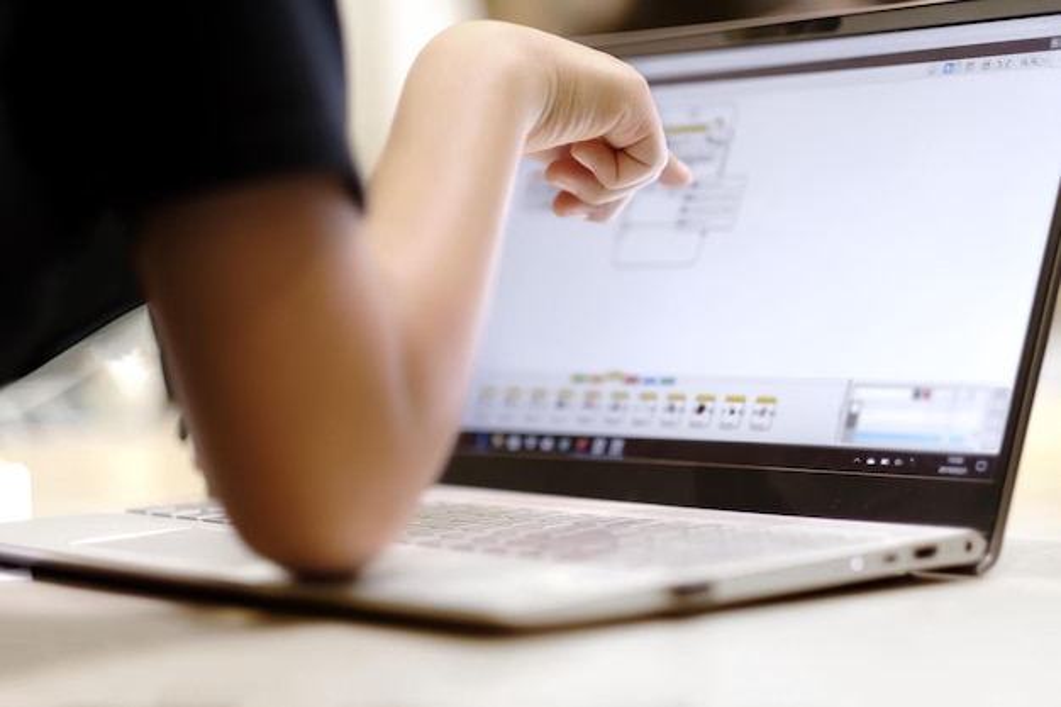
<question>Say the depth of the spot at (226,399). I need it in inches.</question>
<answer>The depth is 22.0 inches.</answer>
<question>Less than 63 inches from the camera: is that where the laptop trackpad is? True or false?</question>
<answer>true</answer>
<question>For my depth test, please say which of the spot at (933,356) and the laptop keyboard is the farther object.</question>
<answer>I think the spot at (933,356).</answer>
